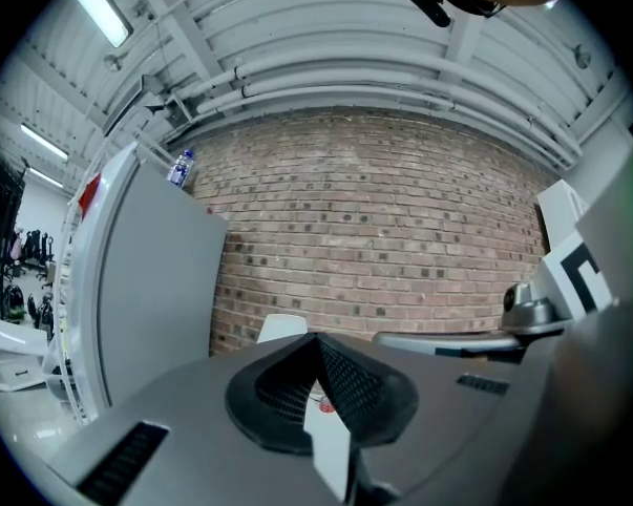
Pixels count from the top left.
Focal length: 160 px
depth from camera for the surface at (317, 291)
67.0 cm
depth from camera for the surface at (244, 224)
80.1 cm
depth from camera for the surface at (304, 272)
69.7 cm
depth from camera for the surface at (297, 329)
49.9 cm
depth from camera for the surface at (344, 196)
75.6 cm
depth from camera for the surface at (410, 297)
61.0 cm
